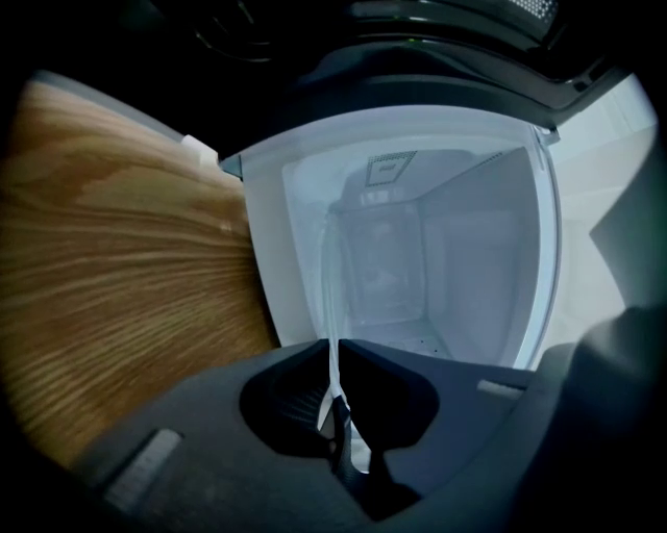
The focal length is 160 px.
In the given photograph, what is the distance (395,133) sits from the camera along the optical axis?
64 millimetres

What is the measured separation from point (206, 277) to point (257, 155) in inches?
2.75

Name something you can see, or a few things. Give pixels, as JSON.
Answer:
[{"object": "clear glass turntable plate", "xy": [334, 297]}]

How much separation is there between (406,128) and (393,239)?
0.26 metres

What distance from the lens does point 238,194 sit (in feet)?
0.29

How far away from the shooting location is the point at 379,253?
319 millimetres

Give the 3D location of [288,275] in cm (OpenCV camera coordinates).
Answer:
(-2.6, 0.6, 8.6)

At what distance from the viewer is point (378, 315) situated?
34.1cm

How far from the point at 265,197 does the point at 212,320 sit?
71 mm

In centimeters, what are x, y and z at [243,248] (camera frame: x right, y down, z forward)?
(-6.0, -1.0, 9.4)

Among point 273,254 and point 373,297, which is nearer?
point 273,254

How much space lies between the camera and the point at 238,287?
86 millimetres

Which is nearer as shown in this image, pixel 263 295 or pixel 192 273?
pixel 192 273

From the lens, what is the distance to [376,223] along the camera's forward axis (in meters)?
0.31

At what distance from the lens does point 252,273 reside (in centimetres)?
10.1

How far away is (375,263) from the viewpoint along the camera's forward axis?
0.32 m

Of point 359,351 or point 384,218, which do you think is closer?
point 359,351

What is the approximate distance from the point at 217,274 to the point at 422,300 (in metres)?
0.37
